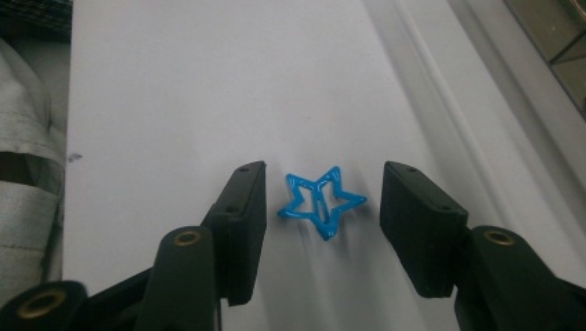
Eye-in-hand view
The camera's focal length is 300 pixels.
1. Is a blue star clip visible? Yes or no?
yes
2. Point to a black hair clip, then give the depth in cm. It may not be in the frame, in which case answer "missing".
missing
